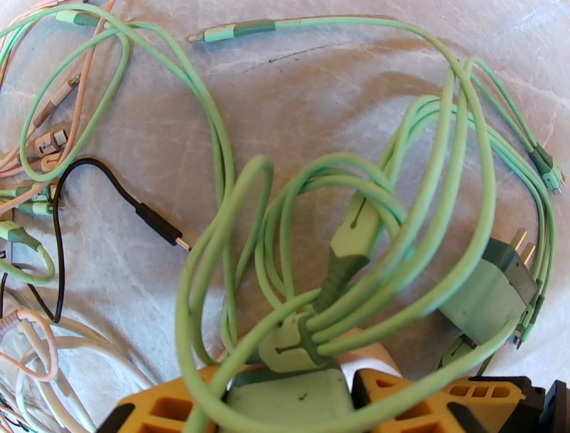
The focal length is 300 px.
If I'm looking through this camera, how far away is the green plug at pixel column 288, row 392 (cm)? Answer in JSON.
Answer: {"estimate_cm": 7.4}
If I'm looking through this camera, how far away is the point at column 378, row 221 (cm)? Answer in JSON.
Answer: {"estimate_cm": 9.1}
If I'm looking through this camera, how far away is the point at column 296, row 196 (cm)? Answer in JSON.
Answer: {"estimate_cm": 12.2}
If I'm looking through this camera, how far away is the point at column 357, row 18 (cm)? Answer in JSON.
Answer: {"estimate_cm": 11.3}
